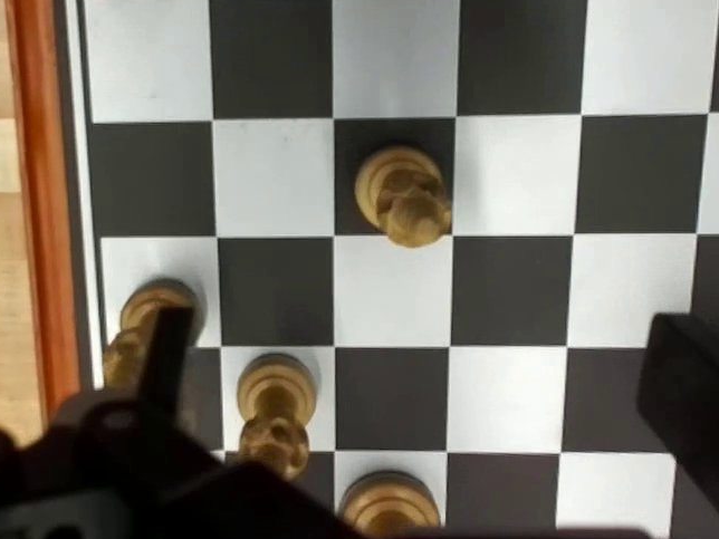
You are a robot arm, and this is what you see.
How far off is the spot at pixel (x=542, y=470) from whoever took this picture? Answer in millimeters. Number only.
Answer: 303
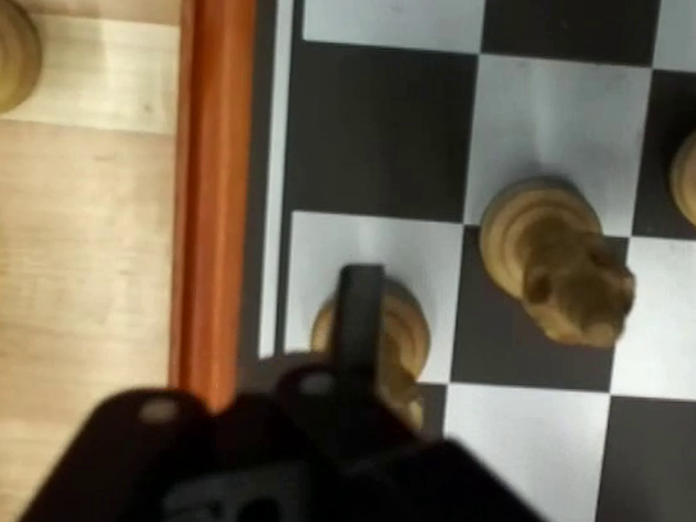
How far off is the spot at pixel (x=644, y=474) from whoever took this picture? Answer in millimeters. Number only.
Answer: 233
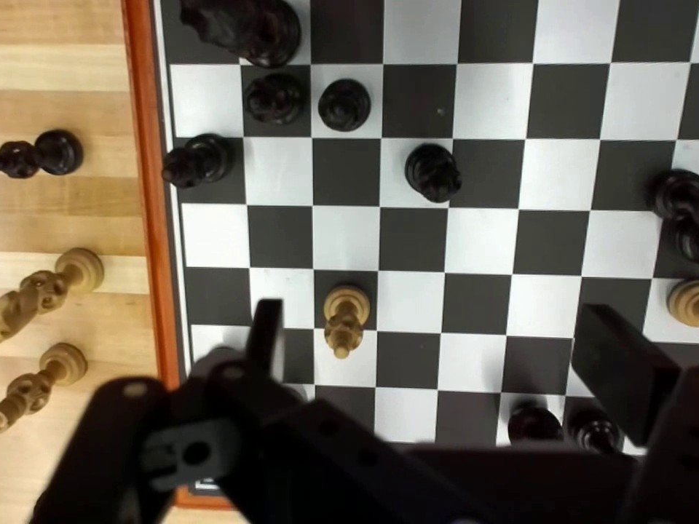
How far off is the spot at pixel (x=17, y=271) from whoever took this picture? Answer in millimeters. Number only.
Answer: 361
